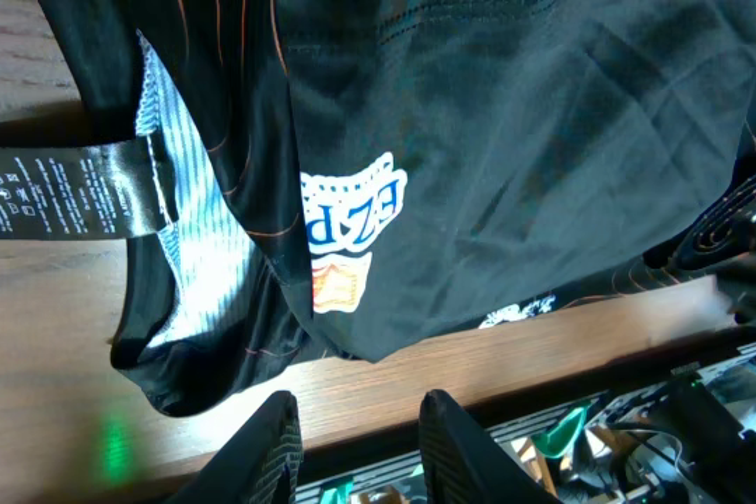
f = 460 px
The depth of the black care label at (42, 189) is 11.2 cm.
Taken left-right from the claw, the black care label at (42, 189) is located 7.8 cm left.
To point right at the black care label at (42, 189), the image-frame shift for the gripper is up.
